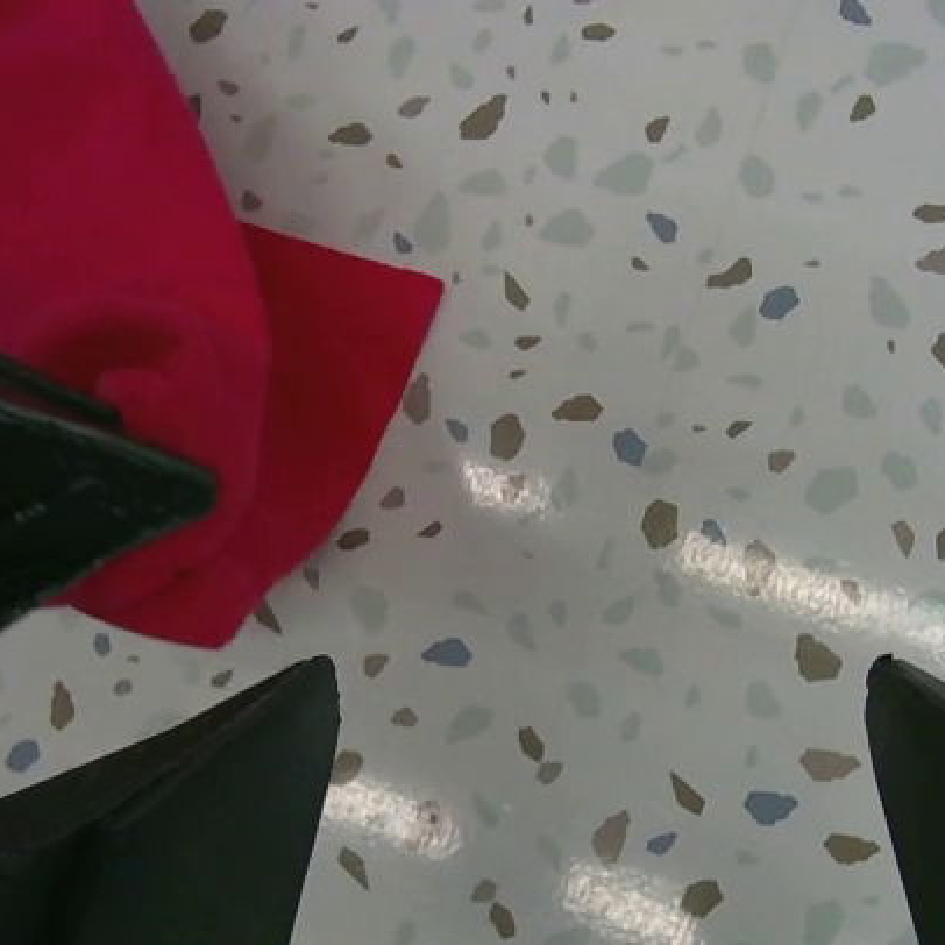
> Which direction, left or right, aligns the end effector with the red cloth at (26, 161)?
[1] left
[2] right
1
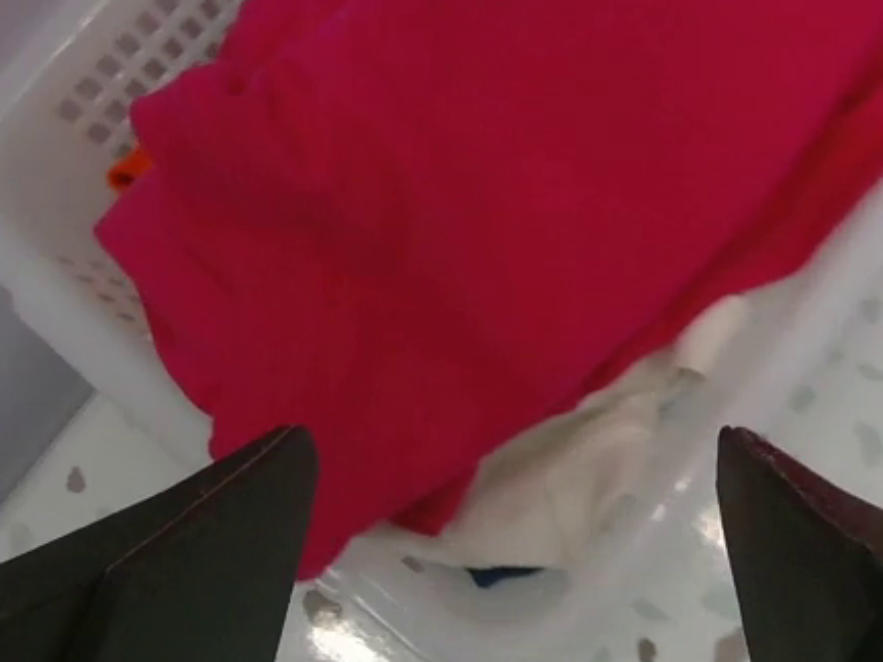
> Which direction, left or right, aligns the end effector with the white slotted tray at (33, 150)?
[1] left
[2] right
1
